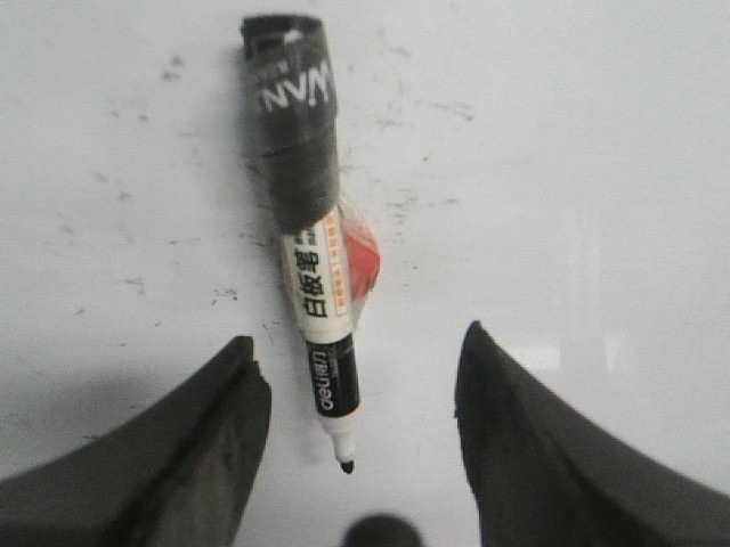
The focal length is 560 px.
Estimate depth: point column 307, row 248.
roughly 146 millimeters
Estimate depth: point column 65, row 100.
roughly 151 millimeters
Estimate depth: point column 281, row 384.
roughly 200 millimeters
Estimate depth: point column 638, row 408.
roughly 215 millimeters
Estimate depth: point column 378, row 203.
roughly 171 millimeters
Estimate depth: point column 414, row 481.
roughly 229 millimeters
